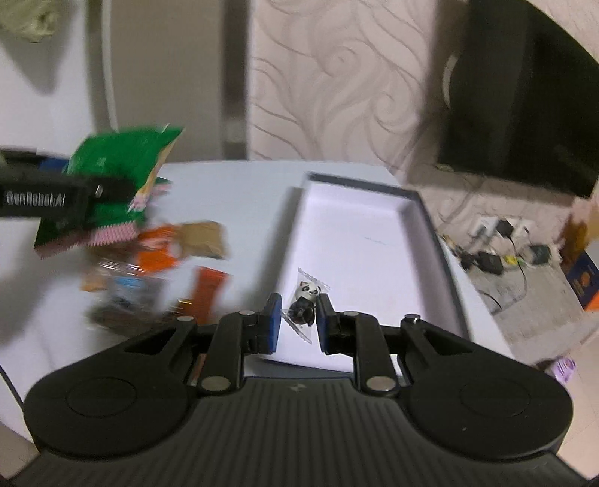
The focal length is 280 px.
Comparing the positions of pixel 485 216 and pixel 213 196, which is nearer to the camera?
pixel 213 196

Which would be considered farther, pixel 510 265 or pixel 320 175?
pixel 510 265

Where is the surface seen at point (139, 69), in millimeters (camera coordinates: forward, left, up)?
(458, 349, 361)

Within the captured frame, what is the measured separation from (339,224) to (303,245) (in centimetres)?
7.2

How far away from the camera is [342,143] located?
0.66 m

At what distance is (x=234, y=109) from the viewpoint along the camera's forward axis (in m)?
0.54

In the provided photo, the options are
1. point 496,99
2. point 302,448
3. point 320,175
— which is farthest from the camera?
point 496,99

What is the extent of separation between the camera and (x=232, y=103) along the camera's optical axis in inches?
20.84

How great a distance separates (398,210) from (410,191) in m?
0.04

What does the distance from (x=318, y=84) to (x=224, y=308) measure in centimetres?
52.7

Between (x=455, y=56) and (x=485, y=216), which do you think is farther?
(x=485, y=216)

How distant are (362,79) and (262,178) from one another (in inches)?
13.43

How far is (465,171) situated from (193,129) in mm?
678

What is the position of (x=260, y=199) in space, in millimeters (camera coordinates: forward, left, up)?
(430, 60, 55)

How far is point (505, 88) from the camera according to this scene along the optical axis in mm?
482

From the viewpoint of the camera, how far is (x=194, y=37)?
43.6 cm

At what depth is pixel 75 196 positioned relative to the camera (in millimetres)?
88

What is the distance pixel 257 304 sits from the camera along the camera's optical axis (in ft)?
0.89

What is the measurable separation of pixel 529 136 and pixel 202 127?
0.87 meters

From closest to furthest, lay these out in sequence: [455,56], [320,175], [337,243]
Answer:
[337,243] < [320,175] < [455,56]

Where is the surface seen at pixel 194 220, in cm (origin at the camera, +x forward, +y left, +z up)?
(37.7, 14.7, 2.1)

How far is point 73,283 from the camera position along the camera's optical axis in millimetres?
260

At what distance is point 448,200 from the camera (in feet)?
2.54
